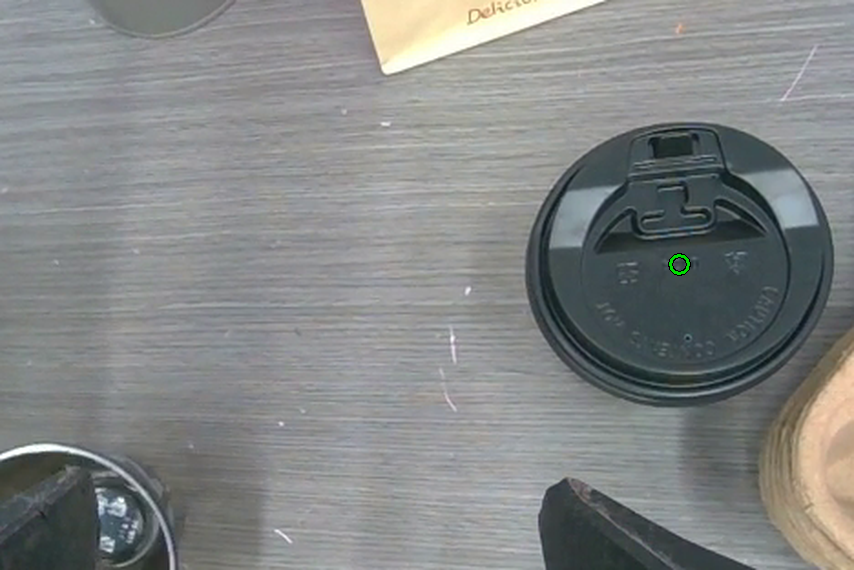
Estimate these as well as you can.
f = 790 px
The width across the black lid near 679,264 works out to 8.9 cm.
